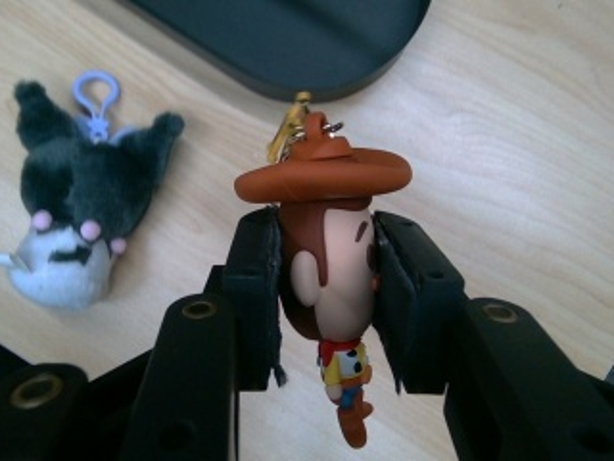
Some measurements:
1. Which one's further back, pixel [578, 202] or pixel [68, 262]?
pixel [578, 202]
2. Does the gap between the lens and pixel [261, 262] exceed 20 centimetres? (Y/N)
N
3. Taking 50 centimetres as the threshold, is pixel [472, 168] beyond it from the camera? (Y/N)
N
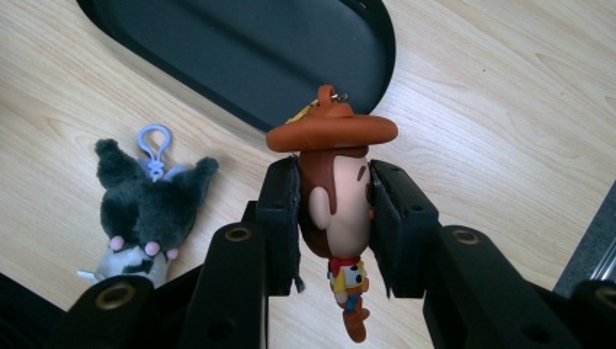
4. Which one's further back, pixel [417, 122] or pixel [217, 262]?
pixel [417, 122]
5. Does the gap between the lens and pixel [76, 114] exceed 50 centimetres? (Y/N)
N
6. Taking 13 centimetres as the threshold, is pixel [175, 179] beyond it from the camera? (Y/N)
Y
